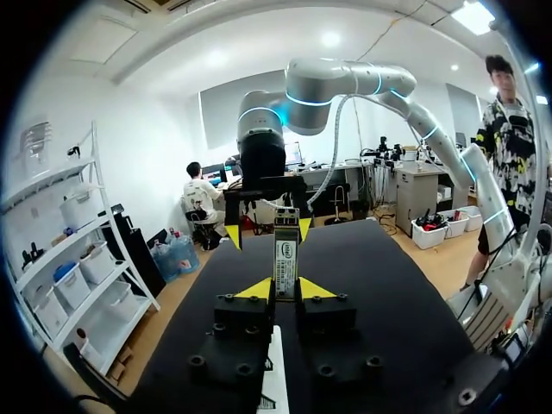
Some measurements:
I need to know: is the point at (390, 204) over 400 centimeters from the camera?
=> No.
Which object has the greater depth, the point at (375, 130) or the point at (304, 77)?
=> Checking the point at (375, 130) against the point at (304, 77), the farther from the camera turns out to be the point at (375, 130).
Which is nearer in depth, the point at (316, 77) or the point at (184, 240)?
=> Of the point at (316, 77) and the point at (184, 240), the one in front from the camera's view is the point at (316, 77).
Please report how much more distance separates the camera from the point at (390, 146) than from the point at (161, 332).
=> The extra depth of the point at (390, 146) over the point at (161, 332) is 169 centimeters.
